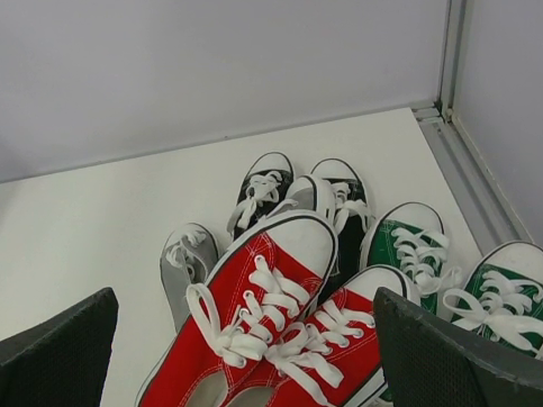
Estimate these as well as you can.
> Which side of the green sneaker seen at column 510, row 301, left or right, should a spoon go if it must sit between the green sneaker and the grey shoe seen at column 190, row 255 in the picture?
Left
> Would pulling the red shoe seen at column 270, row 273 toward the green sneaker mean dragging it to the left in the image?
No
> Should a rope on the grey shoe seen at column 190, row 255 be pulled rightwards to centre it in the frame?
Yes
